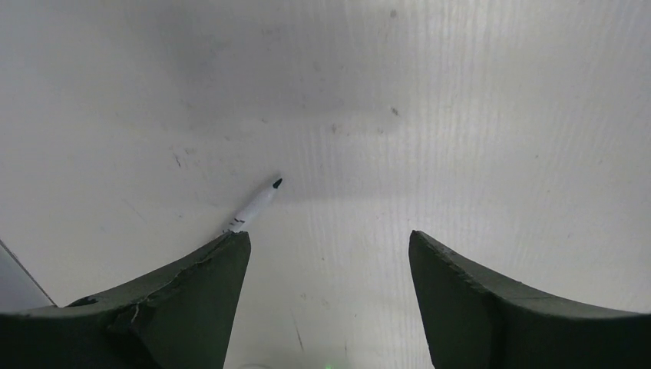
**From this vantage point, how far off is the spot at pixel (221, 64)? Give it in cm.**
approx. 17.0 cm

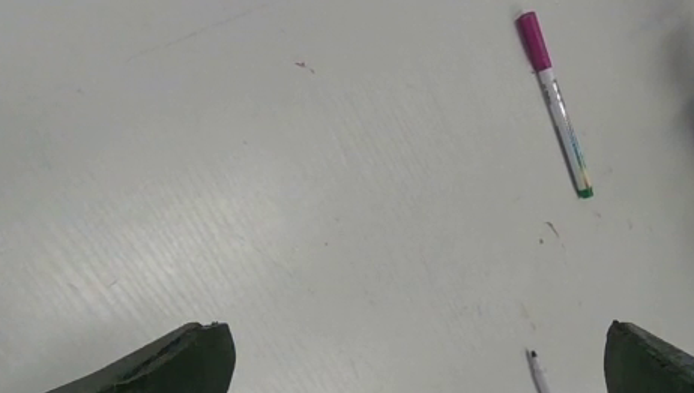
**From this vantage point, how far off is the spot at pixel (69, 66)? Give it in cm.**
approx. 29.6 cm

